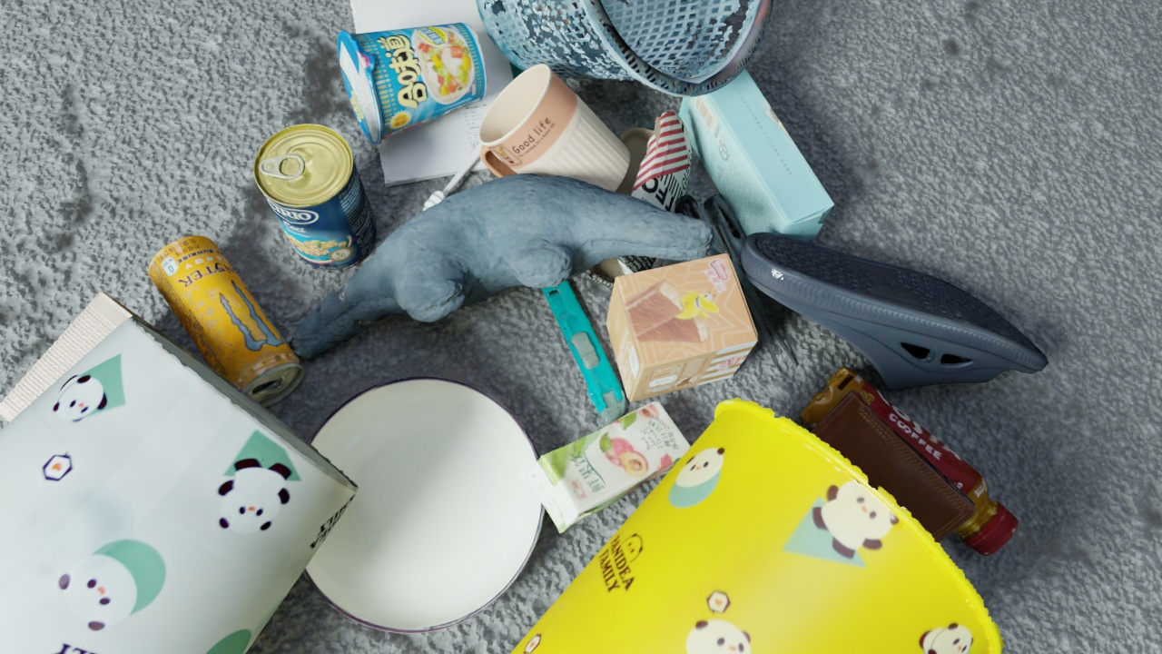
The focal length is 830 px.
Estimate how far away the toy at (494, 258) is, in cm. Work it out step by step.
Opposite edges: (290, 339), (712, 231)
Real size: about 35.0 cm
Size in the image = sqrt((712 - 290)^2 + (339 - 231)^2) = 436 px
Depth = focal length * real size / size in the image = 830 * 35.0 / 436 = 66.6 cm
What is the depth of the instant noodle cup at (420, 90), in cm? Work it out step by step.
Opposite edges: (342, 79), (485, 79)
Real size: about 12.7 cm
Size in the image = 485 - 342 = 143 px
Depth = focal length * real size / size in the image = 830 * 12.7 / 143 = 73.7 cm
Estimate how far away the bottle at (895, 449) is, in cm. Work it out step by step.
Opposite edges: (822, 389), (1003, 545)
Real size: about 19.0 cm
Size in the image = sqrt((1003 - 822)^2 + (545 - 389)^2) = 239 px
Depth = focal length * real size / size in the image = 830 * 19.0 / 239 = 66.0 cm
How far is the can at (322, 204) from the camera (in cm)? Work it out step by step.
Opposite edges: (284, 128), (353, 264)
Real size: about 12.6 cm
Size in the image = sqrt((353 - 284)^2 + (264 - 128)^2) = 153 px
Depth = focal length * real size / size in the image = 830 * 12.6 / 153 = 68.4 cm
